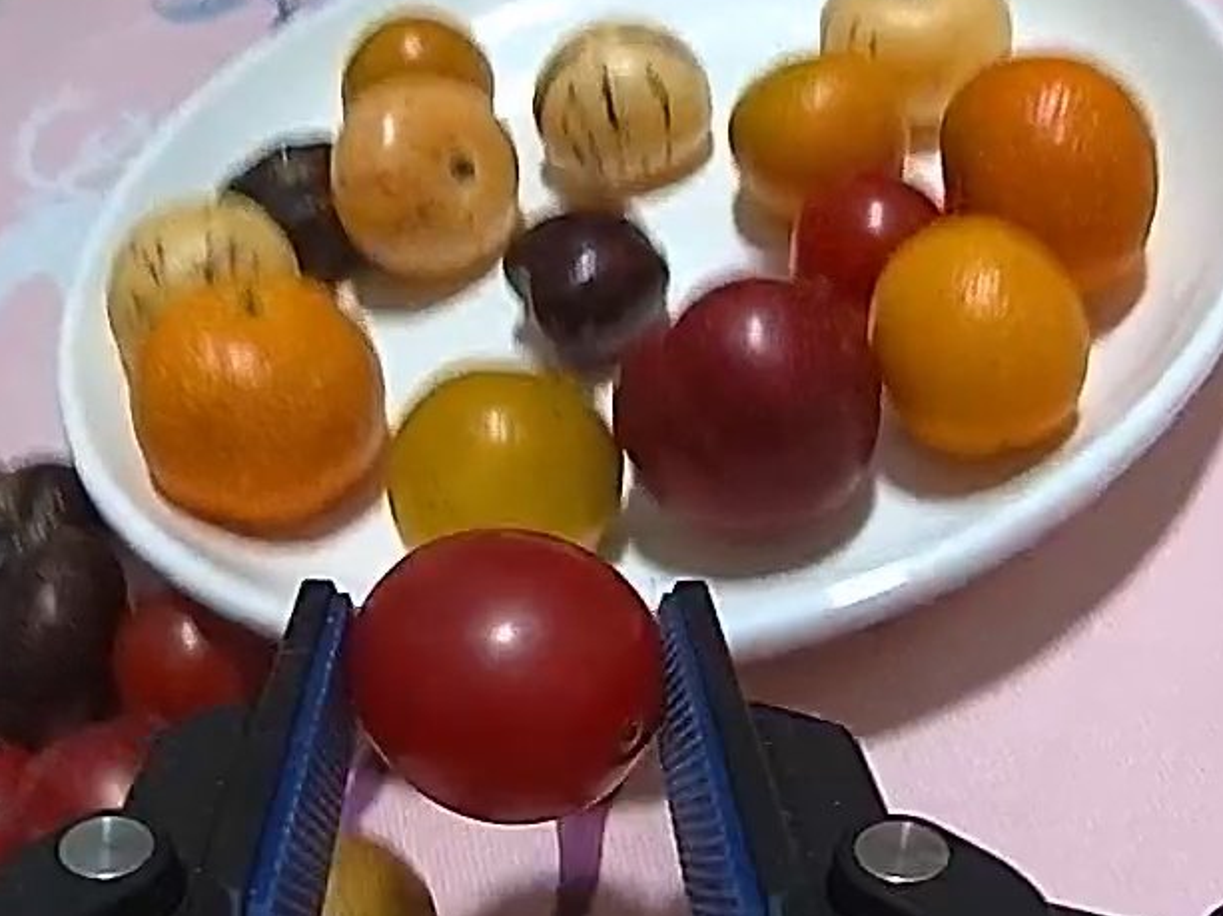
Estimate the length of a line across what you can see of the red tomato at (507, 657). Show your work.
Actual span ≈ 2.9 cm
Opposite edges: (507, 527), (507, 825)
Span in pixels = 825 - 527 = 298 px
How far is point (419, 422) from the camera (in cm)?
19.3
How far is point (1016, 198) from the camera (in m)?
0.192
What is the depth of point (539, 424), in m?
0.186
